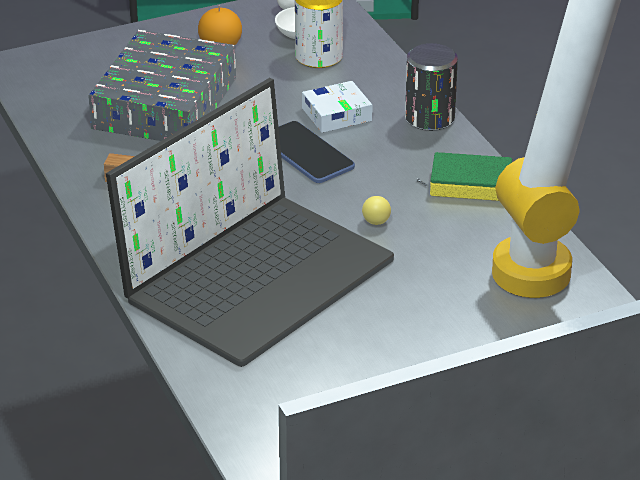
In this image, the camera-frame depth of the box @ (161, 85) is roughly 2.93 m.
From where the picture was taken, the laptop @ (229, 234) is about 2.71 m away.
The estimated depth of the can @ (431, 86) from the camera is 2.89 m.
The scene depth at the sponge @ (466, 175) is 2.80 m.
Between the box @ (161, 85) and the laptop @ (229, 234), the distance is 0.33 m.
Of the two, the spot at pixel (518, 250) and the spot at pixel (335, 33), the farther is the spot at pixel (335, 33).
